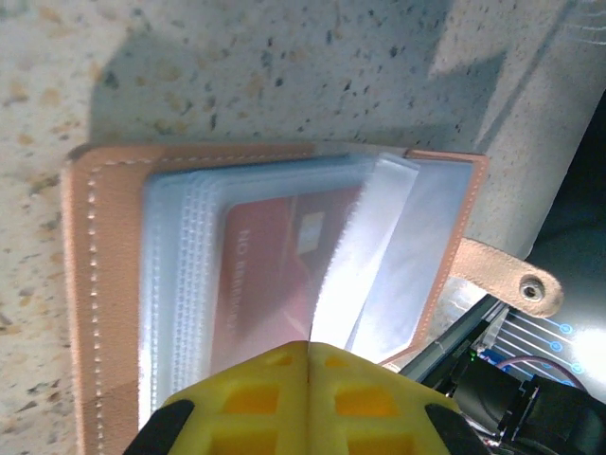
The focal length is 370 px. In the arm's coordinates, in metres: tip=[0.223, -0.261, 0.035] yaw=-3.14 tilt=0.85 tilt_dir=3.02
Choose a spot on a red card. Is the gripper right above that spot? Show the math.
Red card: at (270, 275)
Where the gripper would land: (265, 330)
Gap right in the picture ≈ 0.003 m
Gap up in the picture ≈ 0.017 m
Picture right, in the arm's axes = (cos(yaw), sin(yaw)) = (cos(-3.14), sin(-3.14)) = (-1.000, -0.002)
Picture up, in the arm's axes = (-sin(yaw), cos(yaw)) = (0.002, -1.000)
Move = gap right × picture right + gap up × picture up = 0.003 × (-1.000, -0.002) + 0.017 × (0.002, -1.000) = (-0.003, -0.017) m
New position = tip + move = (0.223, -0.261) + (-0.003, -0.017) = (0.220, -0.278) m
Length of the move = √((-0.003)² + (-0.017)²) = 0.017 m
Lined up (within 0.02 m)? 0.017 < 0.02, so yes
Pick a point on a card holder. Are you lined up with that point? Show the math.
Card holder: at (105, 285)
Where the gripper would land: (265, 330)
Gap right in the picture ≈ -0.032 m
Gap up in the picture ≈ 0.033 m
Picture right, in the arm's axes = (cos(yaw), sin(yaw)) = (cos(-3.14), sin(-3.14)) = (-1.000, -0.002)
Picture up, in the arm's axes = (-sin(yaw), cos(yaw)) = (0.002, -1.000)
Move = gap right × picture right + gap up × picture up = -0.032 × (-1.000, -0.002) + 0.033 × (0.002, -1.000) = (0.032, -0.033) m
New position = tip + move = (0.223, -0.261) + (0.032, -0.033) = (0.255, -0.294) m
Length of the move = √(0.032² + (-0.033)²) = 0.046 m
Lined up (within 0.02 m)? 0.046 ≥ 0.02, so no
